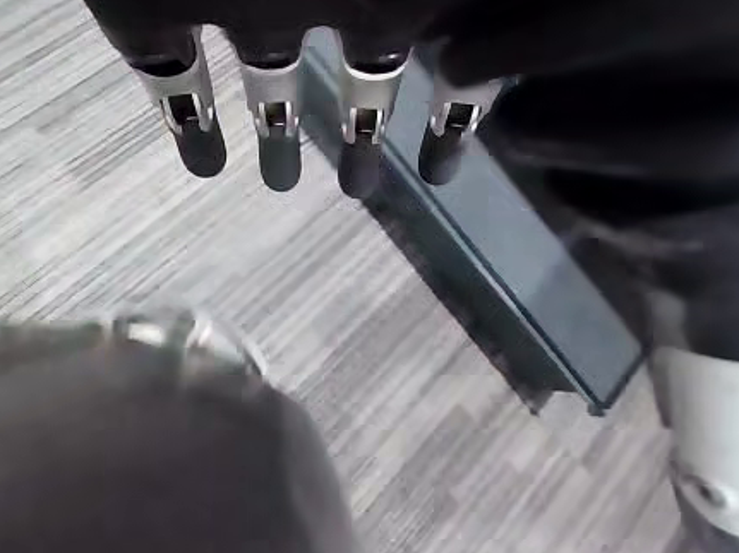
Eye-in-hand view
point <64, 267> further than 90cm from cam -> no
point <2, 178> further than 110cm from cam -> no
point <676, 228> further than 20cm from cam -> no
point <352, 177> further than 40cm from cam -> no
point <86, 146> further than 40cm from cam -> yes
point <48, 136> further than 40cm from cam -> yes
